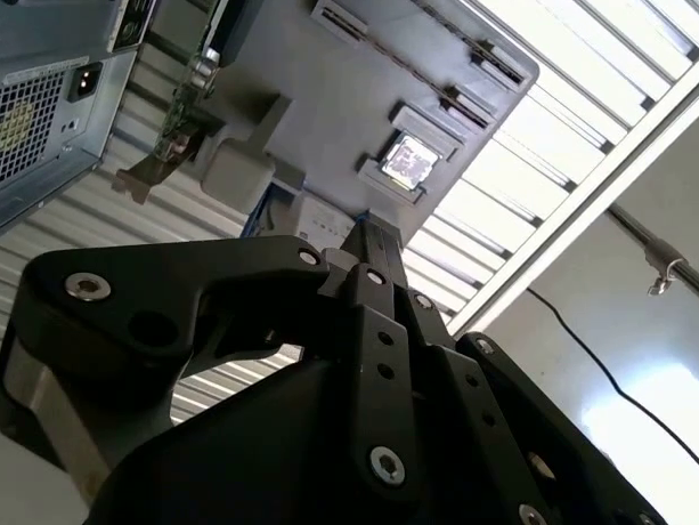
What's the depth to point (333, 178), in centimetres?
36.2 centimetres
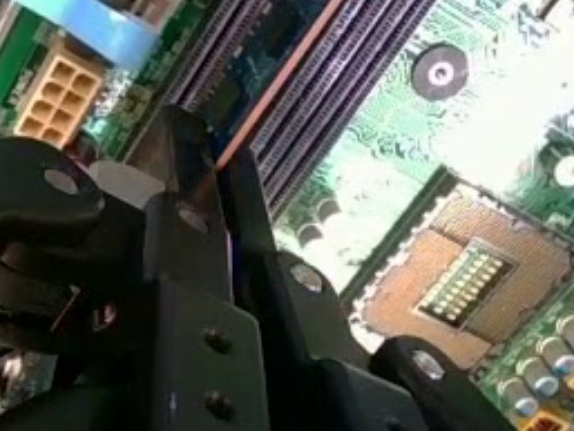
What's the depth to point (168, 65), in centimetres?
17.5 centimetres
